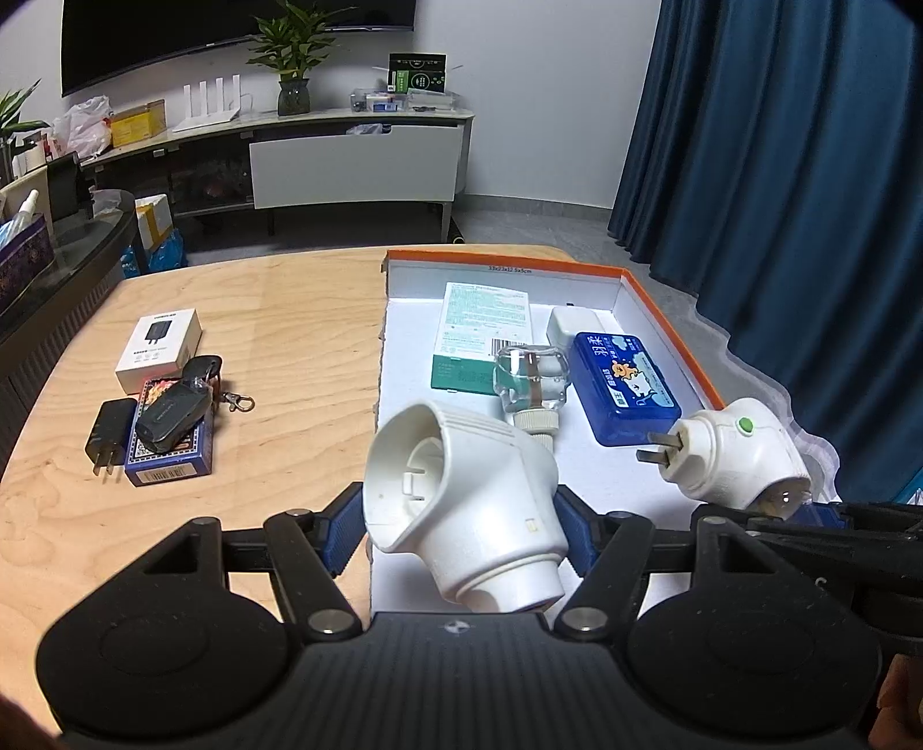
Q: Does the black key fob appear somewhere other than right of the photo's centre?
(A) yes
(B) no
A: A
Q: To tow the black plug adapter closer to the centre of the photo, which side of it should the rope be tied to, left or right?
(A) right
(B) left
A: A
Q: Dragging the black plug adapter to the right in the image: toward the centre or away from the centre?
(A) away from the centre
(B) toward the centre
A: B
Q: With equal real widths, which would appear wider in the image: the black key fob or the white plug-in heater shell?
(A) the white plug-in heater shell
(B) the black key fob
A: A
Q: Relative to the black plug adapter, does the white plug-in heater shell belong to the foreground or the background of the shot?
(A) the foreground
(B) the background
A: A
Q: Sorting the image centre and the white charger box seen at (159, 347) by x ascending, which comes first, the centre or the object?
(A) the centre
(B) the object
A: B
